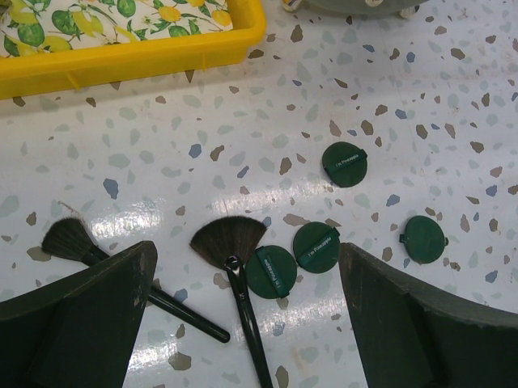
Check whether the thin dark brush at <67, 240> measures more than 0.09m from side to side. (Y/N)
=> N.
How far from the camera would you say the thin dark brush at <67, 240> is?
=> I'd estimate 27.7cm.
